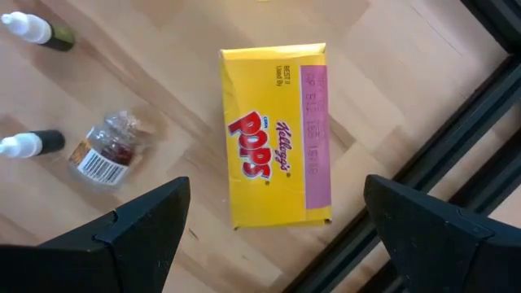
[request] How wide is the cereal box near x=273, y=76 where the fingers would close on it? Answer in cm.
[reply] Just about 3.9 centimetres.
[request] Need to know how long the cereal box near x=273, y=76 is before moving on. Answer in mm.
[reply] About 68 millimetres, I think.
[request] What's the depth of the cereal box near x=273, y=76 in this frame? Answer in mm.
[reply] About 97 millimetres from the camera.
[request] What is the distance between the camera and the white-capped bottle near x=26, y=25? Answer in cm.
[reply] The depth is 16.8 centimetres.
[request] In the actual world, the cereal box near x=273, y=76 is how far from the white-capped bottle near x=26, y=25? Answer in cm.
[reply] The distance is about 17.8 centimetres.
